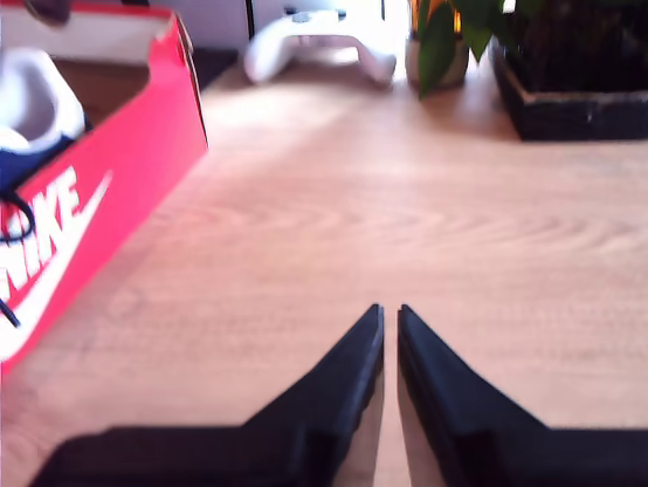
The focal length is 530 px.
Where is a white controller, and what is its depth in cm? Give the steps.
Pixel: (278, 42)
Edges: (248, 46), (386, 47)
Size in the image = sqrt((386 - 248)^2 + (47 - 46)^2) = 138 px
True size: about 14.0 cm
Distance = focal length * true size / size in the image = 530 * 14.0 / 138 = 53.8 cm
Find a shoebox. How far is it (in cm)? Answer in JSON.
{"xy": [123, 59], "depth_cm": 39.5}
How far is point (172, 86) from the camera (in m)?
0.371
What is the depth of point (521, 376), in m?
0.254
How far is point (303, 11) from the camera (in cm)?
57.4
